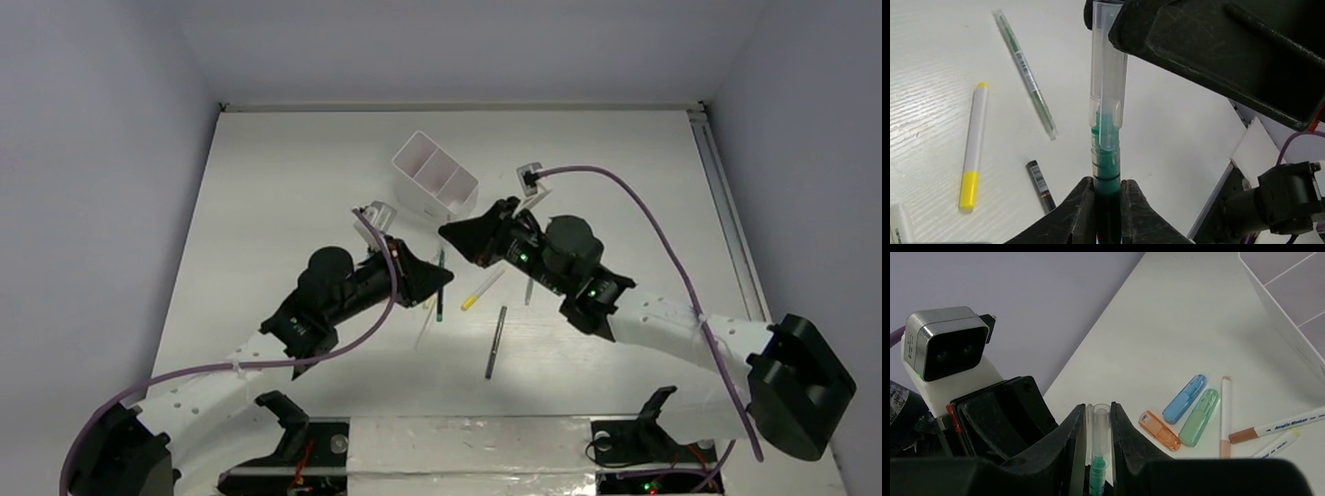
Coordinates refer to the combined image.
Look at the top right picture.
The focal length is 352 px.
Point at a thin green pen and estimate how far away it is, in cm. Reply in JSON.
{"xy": [1024, 74], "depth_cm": 37.5}
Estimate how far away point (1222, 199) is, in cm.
53.4
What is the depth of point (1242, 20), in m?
0.105
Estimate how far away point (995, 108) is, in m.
0.342
